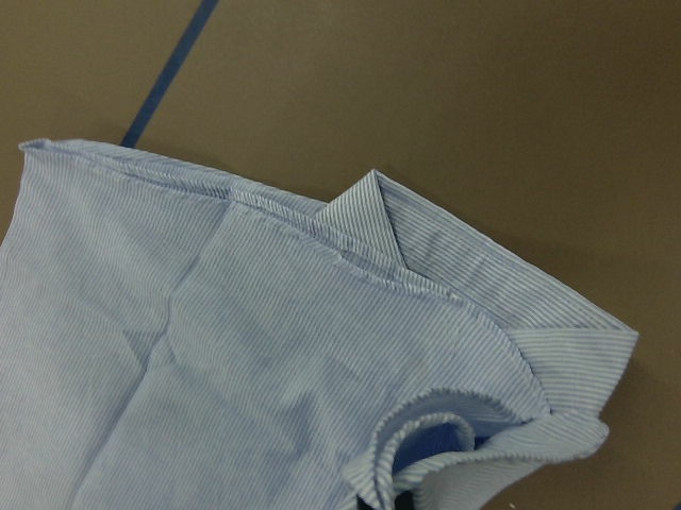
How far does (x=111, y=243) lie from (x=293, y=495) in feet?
0.650

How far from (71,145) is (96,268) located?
0.085 metres

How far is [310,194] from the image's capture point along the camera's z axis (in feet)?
0.989

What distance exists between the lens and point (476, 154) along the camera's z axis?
278 mm

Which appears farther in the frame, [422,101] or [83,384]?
[83,384]

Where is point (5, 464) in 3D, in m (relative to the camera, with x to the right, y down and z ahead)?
(-0.250, 0.157, 0.363)

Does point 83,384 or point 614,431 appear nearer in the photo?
point 614,431

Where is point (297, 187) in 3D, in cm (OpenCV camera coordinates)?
(-2.7, -4.1, 30.3)

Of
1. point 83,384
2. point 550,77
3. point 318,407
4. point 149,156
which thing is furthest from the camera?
point 83,384

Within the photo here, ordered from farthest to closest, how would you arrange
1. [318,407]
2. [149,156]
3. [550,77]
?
[149,156] → [318,407] → [550,77]

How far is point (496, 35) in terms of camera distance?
272mm

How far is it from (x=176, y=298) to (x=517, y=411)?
0.692ft

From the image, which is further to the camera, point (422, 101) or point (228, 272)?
point (228, 272)

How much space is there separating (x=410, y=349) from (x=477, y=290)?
50mm

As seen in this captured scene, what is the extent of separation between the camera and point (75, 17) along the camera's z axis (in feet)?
1.088

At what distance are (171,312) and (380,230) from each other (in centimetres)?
14.4

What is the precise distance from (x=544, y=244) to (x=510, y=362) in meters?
0.068

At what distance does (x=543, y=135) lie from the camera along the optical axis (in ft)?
0.883

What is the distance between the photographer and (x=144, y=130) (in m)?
0.323

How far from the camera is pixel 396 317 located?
27.8cm

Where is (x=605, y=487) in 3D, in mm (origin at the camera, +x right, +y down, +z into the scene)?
(147, 131, 274)

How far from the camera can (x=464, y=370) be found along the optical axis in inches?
10.49

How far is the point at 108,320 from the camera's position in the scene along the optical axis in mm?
330
